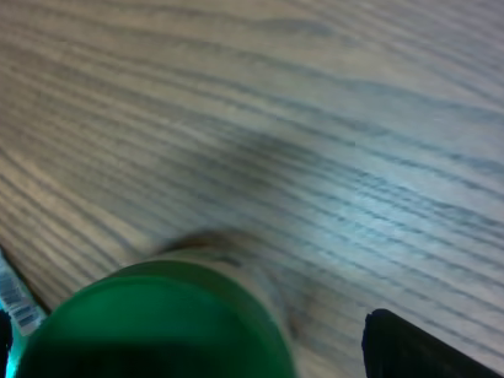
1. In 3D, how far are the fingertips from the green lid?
1.2 centimeters.
